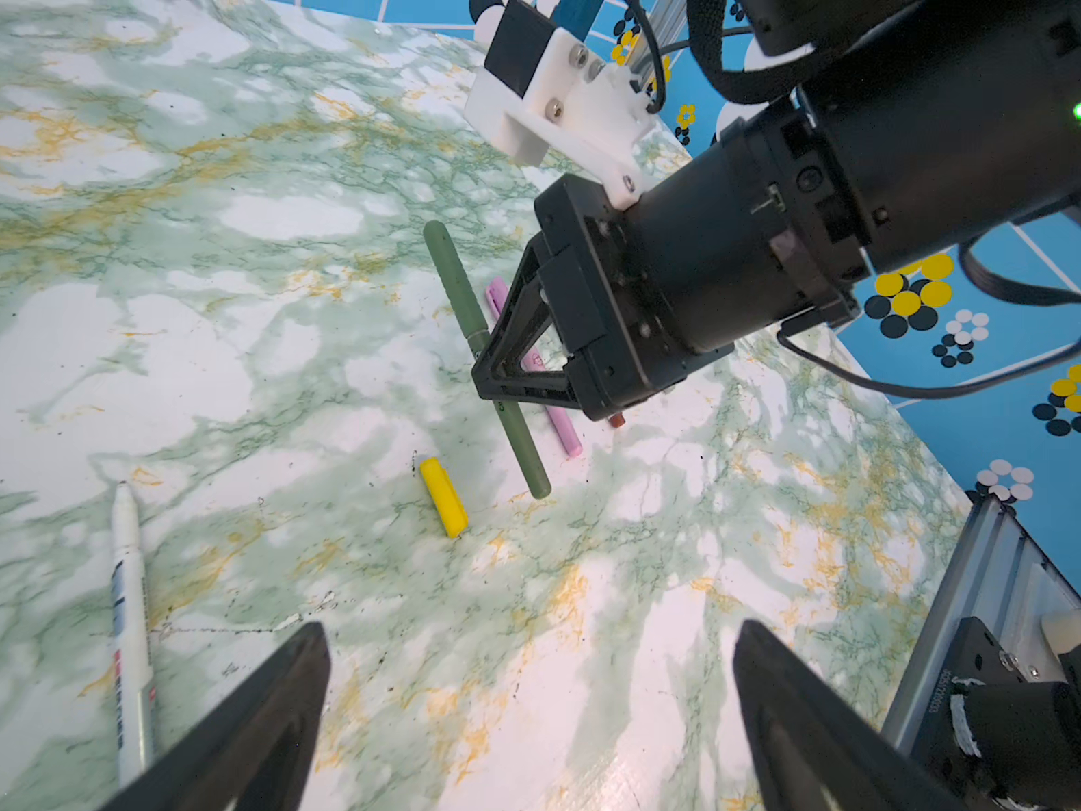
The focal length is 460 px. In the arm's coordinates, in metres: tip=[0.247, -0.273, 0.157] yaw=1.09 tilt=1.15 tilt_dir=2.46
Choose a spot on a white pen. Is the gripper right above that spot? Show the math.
White pen: at (133, 671)
Spot straight below the gripper: (386, 698)
Gap right in the picture ≈ -0.092 m
Gap up in the picture ≈ 0.005 m
Picture right, in the arm's axes = (cos(yaw), sin(yaw)) = (cos(1.09), sin(1.09)) = (0.462, 0.887)
Picture up, in the arm's axes = (-sin(yaw), cos(yaw)) = (-0.887, 0.462)
Move = gap right · picture right + gap up · picture up = -0.092 · (0.462, 0.887) + 0.005 · (-0.887, 0.462) = (-0.047, -0.079) m
Goal = tip + move = (0.247, -0.273) + (-0.047, -0.079) = (0.200, -0.352) m
Length of the move = √((-0.047)² + (-0.079)²) = 0.092 m
Lined up (within 0.02 m)? 0.092 ≥ 0.02, so no
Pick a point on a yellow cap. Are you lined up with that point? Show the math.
Yellow cap: at (453, 515)
Spot straight below the gripper: (386, 698)
Gap right in the picture ≈ 0.019 m
Gap up in the picture ≈ 0.075 m
Picture right, in the arm's axes = (cos(yaw), sin(yaw)) = (cos(1.09), sin(1.09)) = (0.462, 0.887)
Picture up, in the arm's axes = (-sin(yaw), cos(yaw)) = (-0.887, 0.462)
Move = gap right · picture right + gap up · picture up = 0.019 · (0.462, 0.887) + 0.075 · (-0.887, 0.462) = (-0.058, 0.052) m
Goal = tip + move = (0.247, -0.273) + (-0.058, 0.052) = (0.189, -0.221) m
Length of the move = √((-0.058)² + 0.052²) = 0.078 m
Lined up (within 0.02 m)? 0.078 ≥ 0.02, so no
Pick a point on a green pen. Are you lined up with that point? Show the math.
Green pen: at (475, 326)
Spot straight below the gripper: (386, 698)
Gap right in the picture ≈ 0.004 m
Gap up in the picture ≈ 0.137 m
Picture right, in the arm's axes = (cos(yaw), sin(yaw)) = (cos(1.09), sin(1.09)) = (0.462, 0.887)
Picture up, in the arm's axes = (-sin(yaw), cos(yaw)) = (-0.887, 0.462)
Move = gap right · picture right + gap up · picture up = 0.004 · (0.462, 0.887) + 0.137 · (-0.887, 0.462) = (-0.120, 0.067) m
Goal = tip + move = (0.247, -0.273) + (-0.120, 0.067) = (0.127, -0.206) m
Length of the move = √((-0.120)² + 0.067²) = 0.137 m
Lined up (within 0.02 m)? 0.137 ≥ 0.02, so no
